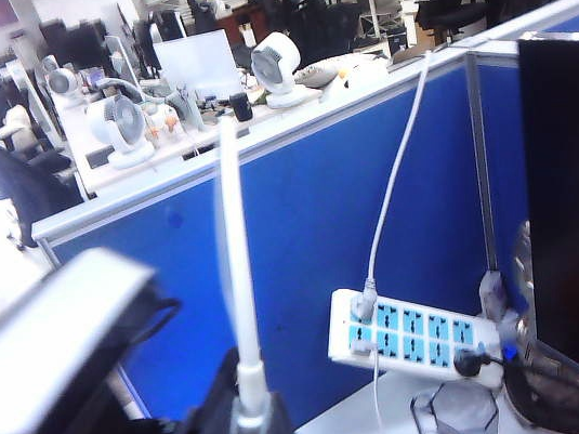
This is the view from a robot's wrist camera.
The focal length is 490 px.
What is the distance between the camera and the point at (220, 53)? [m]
About 2.285 m
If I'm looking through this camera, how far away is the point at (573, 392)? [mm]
About 630 mm
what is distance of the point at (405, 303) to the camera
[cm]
About 71.6 cm
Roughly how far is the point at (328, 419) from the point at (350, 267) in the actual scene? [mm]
About 252 mm
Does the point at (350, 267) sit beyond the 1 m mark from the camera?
No
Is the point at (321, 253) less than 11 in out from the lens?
No
